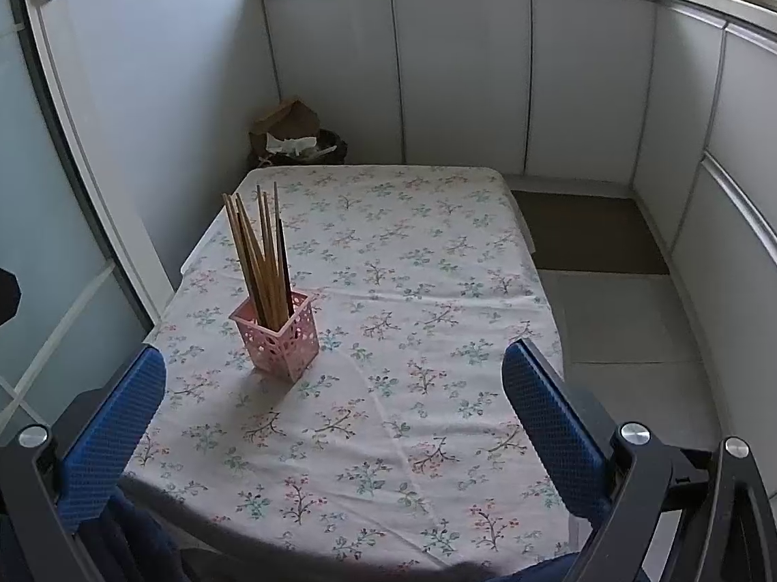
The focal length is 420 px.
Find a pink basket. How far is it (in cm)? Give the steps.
Location: (282, 354)
Opposite edges: (244, 344), (317, 333)
Size in pixels = √((317 − 244)² + (344 − 333)²) = 74 px
Physical size ≈ 9.3 cm
Depth = focal length × physical size ÷ size in pixels = 420 × 9.3 ÷ 74 = 52.8 cm
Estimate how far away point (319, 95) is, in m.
1.304
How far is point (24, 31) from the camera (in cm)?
36.3
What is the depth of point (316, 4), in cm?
112.4
